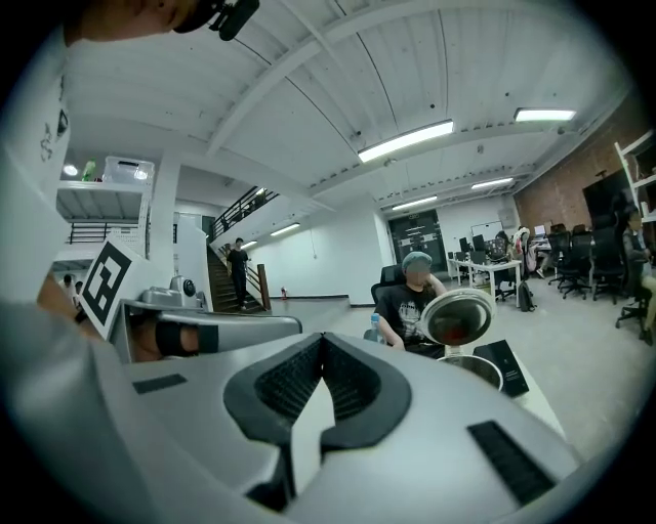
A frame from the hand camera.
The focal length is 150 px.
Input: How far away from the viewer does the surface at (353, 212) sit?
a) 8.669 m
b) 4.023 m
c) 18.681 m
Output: b) 4.023 m
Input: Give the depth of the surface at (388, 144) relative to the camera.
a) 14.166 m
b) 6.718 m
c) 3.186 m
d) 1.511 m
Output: d) 1.511 m
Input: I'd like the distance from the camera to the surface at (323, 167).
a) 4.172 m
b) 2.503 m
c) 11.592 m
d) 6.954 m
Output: b) 2.503 m
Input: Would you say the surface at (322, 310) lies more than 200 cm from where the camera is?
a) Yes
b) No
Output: a) Yes
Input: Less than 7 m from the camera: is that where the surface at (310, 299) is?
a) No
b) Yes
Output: b) Yes
